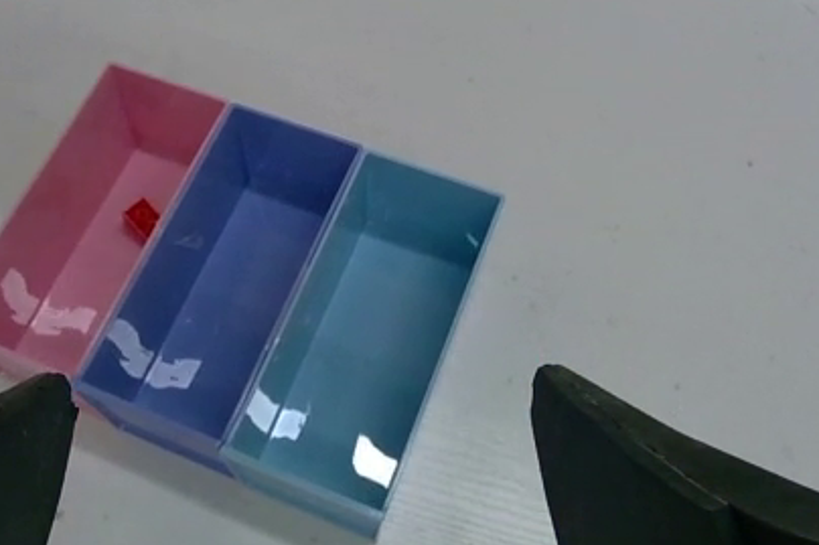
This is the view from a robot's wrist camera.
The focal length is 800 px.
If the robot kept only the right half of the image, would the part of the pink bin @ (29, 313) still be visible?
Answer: no
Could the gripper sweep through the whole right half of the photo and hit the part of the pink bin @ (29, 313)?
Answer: no
